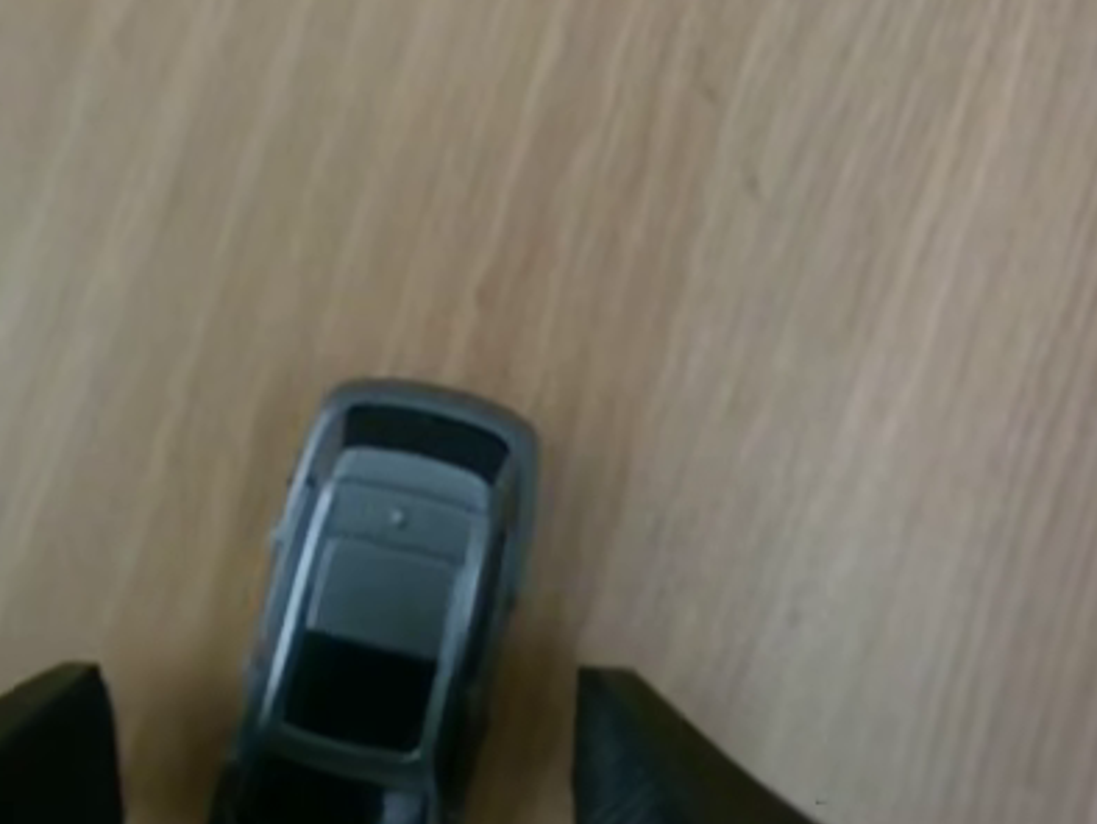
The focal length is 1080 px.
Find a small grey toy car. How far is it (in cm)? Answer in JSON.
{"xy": [371, 697], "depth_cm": 10.9}
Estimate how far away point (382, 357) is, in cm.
13.0
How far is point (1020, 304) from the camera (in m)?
0.14
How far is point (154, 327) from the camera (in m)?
0.13
